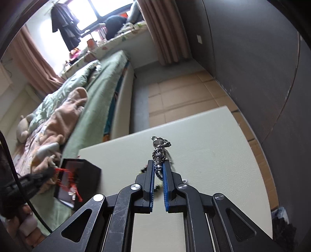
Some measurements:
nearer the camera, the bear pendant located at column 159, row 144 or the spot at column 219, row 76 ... The bear pendant located at column 159, row 144.
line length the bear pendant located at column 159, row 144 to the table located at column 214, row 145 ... 119 millimeters.
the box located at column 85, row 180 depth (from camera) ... 205 millimeters.
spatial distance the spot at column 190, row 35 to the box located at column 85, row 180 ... 1589 millimeters.
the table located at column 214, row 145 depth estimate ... 203 millimeters.
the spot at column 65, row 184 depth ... 225 millimeters.
